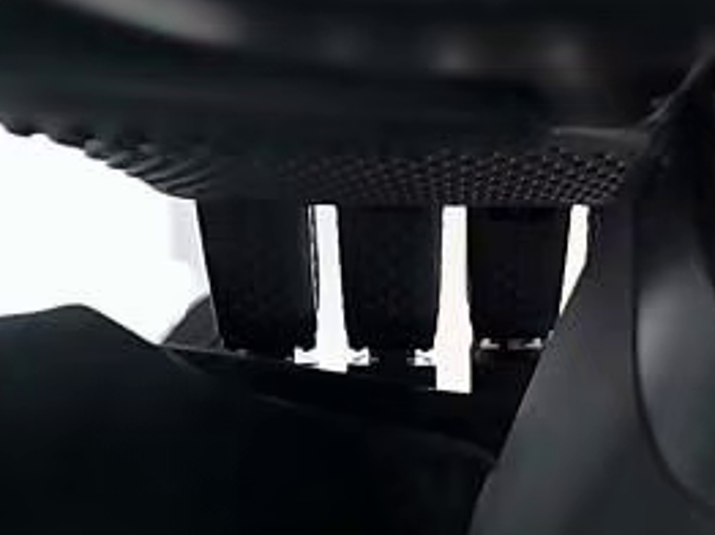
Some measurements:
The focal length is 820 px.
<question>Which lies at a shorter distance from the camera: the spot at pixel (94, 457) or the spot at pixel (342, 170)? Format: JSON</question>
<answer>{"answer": "spot at pixel (342, 170)"}</answer>
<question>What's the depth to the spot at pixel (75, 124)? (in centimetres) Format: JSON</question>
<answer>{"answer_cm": 8.3}</answer>
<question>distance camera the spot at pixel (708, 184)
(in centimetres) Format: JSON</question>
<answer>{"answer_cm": 6.6}</answer>
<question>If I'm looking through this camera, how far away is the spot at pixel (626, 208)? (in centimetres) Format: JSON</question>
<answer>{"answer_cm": 7.1}</answer>
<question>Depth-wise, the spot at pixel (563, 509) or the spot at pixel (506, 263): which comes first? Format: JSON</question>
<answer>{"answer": "spot at pixel (563, 509)"}</answer>
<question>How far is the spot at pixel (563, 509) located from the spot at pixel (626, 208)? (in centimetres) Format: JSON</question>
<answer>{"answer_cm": 2.8}</answer>
